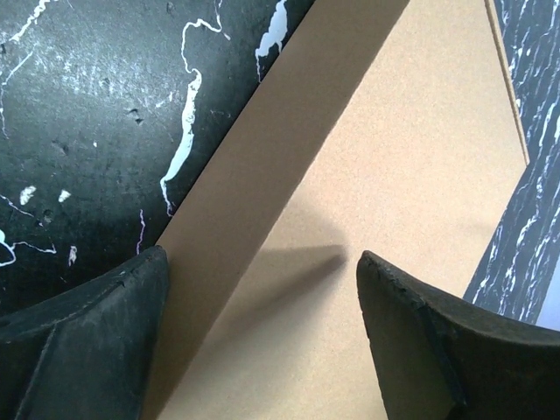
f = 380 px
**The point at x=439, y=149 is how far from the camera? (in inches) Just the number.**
7.3

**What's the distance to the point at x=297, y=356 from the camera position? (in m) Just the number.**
0.149

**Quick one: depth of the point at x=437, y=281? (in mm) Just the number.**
219

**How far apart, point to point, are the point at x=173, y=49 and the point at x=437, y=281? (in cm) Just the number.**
18.4

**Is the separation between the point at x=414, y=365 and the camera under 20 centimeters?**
Yes

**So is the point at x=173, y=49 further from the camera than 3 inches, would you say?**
Yes

